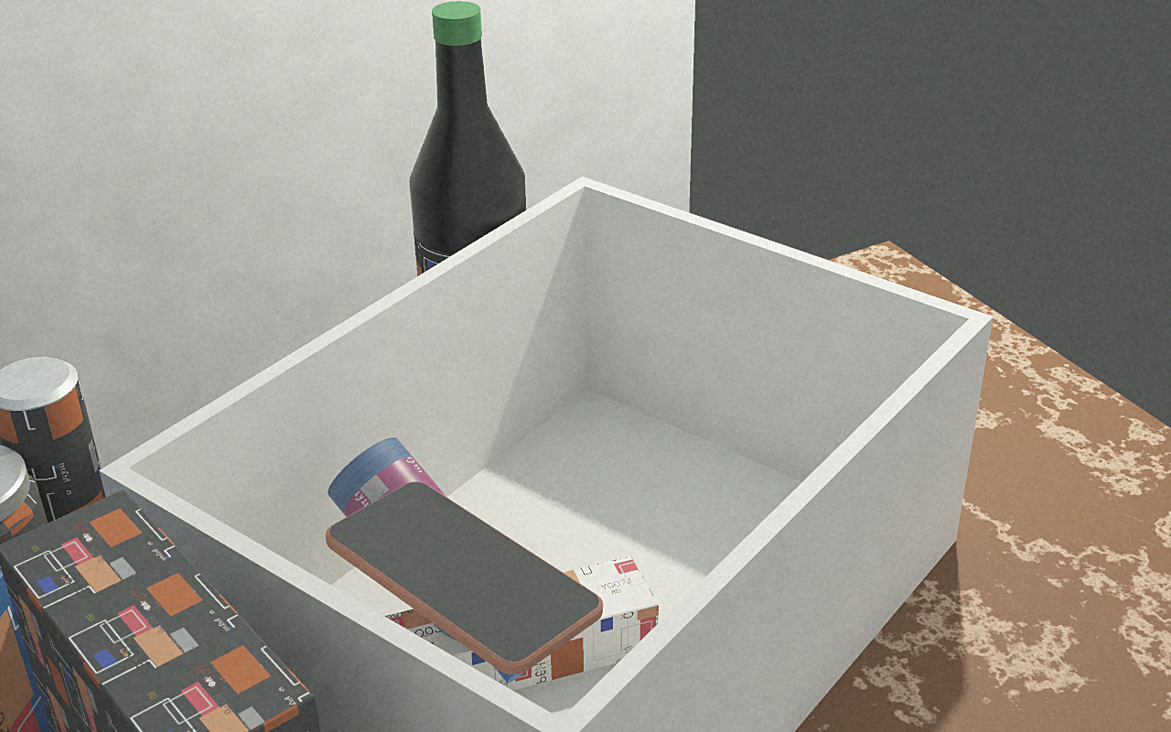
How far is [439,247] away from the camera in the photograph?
38.30 inches

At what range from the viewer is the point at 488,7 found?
135.3cm

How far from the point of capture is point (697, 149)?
10.283ft

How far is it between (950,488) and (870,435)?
0.162m

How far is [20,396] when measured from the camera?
0.873 metres

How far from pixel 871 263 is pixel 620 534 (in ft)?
1.332

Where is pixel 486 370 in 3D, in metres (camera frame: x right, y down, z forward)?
(-0.065, 0.003, 0.985)

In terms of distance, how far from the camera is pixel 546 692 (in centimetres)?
85.2

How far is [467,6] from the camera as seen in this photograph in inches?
36.26

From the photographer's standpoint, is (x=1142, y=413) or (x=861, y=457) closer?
(x=861, y=457)

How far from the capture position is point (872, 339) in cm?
91.3

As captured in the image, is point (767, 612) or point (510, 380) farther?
point (510, 380)

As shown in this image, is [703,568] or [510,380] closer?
[703,568]

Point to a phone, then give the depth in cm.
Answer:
(466, 576), 75.2 cm

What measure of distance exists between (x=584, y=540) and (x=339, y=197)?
54.1 centimetres

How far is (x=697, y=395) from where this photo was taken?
1031 millimetres

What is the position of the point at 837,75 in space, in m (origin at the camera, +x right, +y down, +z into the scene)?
(0.580, -0.668, 3.440)

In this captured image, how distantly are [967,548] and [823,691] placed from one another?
166 millimetres
